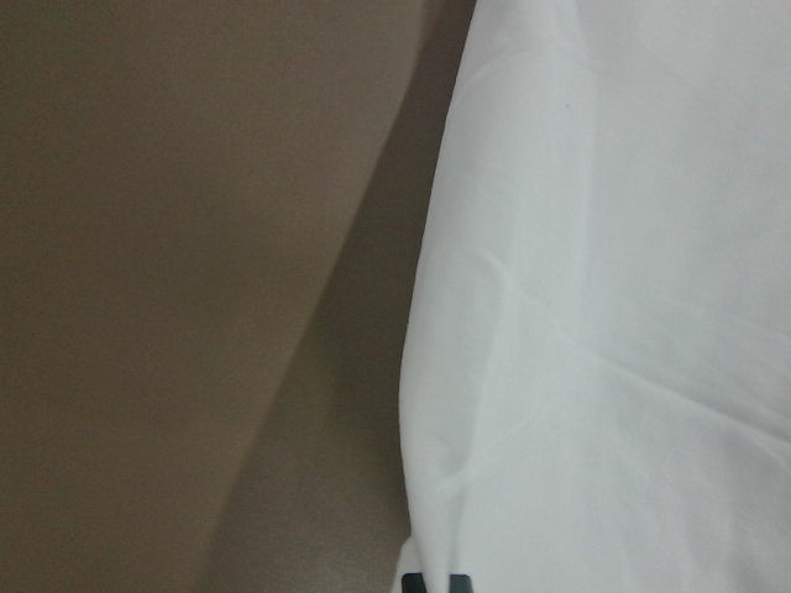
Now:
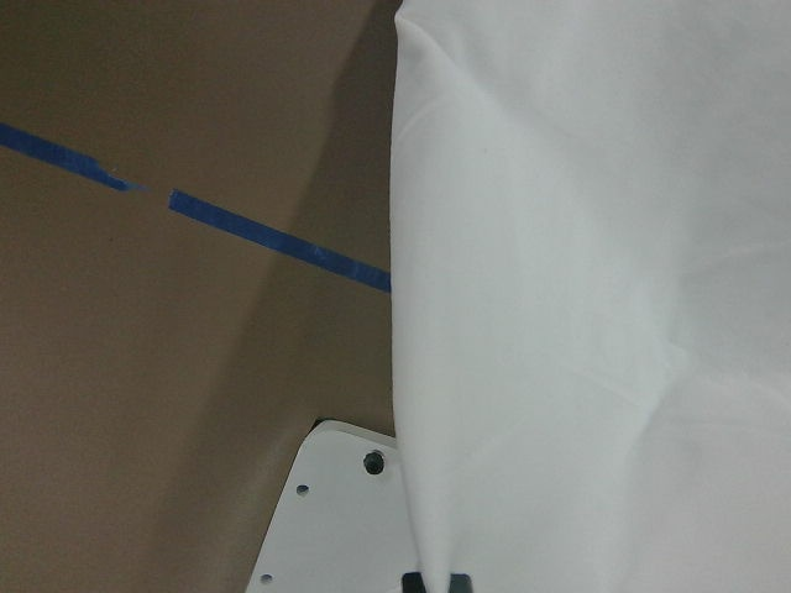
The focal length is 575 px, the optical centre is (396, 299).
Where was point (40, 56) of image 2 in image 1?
out of view
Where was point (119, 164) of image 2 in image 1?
out of view
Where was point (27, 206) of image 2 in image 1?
out of view
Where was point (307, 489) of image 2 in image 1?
out of view
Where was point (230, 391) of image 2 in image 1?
out of view
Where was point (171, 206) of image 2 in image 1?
out of view
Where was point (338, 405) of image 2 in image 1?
out of view
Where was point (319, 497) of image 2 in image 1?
out of view
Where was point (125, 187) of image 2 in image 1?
out of view
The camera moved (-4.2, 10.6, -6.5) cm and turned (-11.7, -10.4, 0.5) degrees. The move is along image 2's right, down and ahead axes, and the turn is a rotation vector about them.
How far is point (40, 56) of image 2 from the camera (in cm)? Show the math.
Same point in image 1: out of view, so can't triangulate
Depth by eye ≈ 26.6 cm
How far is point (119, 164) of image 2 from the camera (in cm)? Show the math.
Same point in image 1: out of view, so can't triangulate
Depth by eye ≈ 27.8 cm
